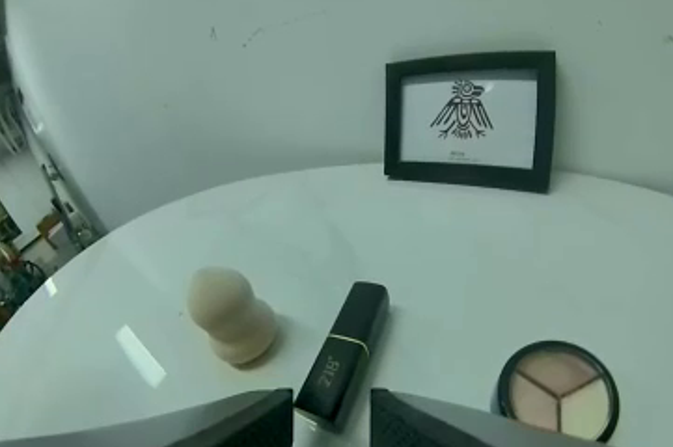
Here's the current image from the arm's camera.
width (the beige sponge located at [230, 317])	32 mm
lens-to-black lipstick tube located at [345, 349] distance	122 mm
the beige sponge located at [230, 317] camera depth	133 mm
